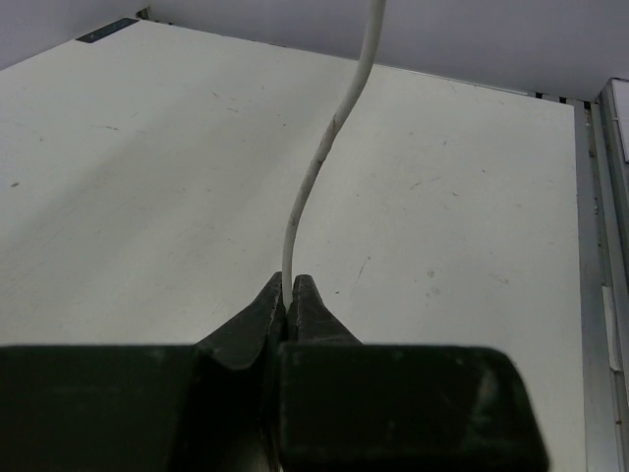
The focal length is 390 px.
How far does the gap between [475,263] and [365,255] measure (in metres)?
0.09

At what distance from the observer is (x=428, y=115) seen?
0.45m

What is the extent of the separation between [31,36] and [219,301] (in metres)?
0.53

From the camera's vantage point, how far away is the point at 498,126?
435 mm

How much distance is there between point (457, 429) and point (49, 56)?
0.69 metres

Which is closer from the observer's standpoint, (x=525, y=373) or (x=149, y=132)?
(x=525, y=373)

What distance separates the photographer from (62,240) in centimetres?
31.1

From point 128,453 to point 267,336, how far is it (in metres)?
0.06

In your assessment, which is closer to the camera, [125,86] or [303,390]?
[303,390]

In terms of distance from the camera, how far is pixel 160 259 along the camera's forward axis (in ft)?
0.98

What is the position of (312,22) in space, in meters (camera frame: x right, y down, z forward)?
(0.008, -0.338, 0.596)

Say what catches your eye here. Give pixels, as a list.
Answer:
- cord (334, 128)

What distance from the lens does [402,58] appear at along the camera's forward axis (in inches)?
22.70

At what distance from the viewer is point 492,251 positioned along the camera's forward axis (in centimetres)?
31.1

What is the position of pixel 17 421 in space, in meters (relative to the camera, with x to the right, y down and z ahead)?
(-0.023, 0.014, 0.030)

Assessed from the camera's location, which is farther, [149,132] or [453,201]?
[149,132]

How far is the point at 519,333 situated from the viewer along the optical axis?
0.26m

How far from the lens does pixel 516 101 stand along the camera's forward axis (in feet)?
1.55
